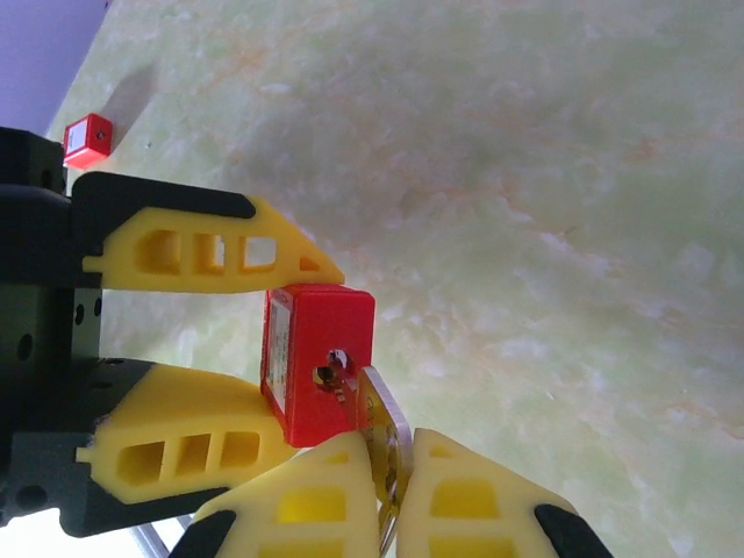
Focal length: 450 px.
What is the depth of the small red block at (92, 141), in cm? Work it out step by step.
Actual size ≈ 4.8 cm
Edge pixels: (63, 141), (112, 141)
Size in pixels = 112 − 63 = 49 px
Depth = focal length × actual size / size in pixels = 450 × 4.8 / 49 = 44.1 cm
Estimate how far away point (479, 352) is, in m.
0.23
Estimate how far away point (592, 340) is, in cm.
20.7
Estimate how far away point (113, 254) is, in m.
0.10
